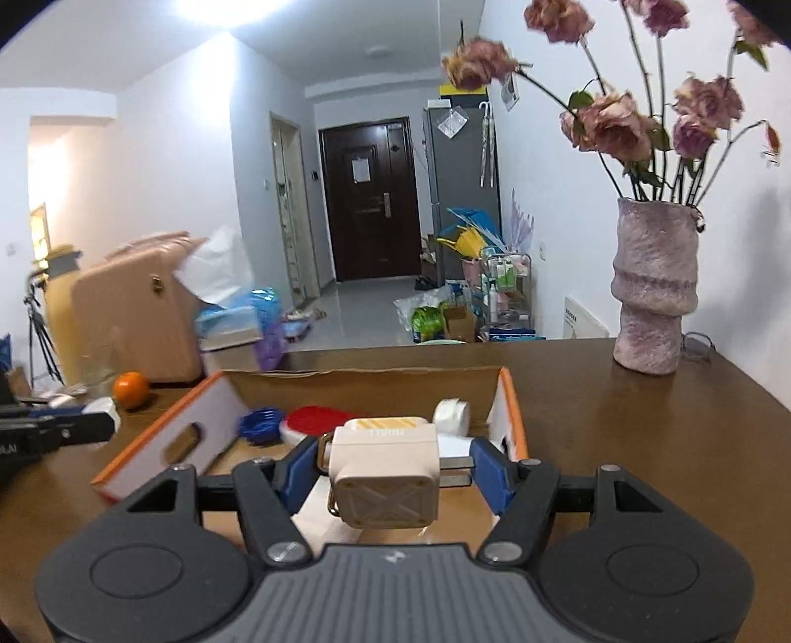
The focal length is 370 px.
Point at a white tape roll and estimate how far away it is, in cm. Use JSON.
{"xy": [451, 416], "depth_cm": 33.0}
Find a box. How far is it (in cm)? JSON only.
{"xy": [460, 320], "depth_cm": 230.8}
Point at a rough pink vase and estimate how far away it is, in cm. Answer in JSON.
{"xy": [655, 264], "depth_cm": 36.5}
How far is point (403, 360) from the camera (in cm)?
55.2
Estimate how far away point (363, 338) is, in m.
2.951
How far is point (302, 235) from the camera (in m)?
3.795
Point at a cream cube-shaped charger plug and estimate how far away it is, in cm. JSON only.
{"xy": [383, 461], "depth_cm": 12.0}
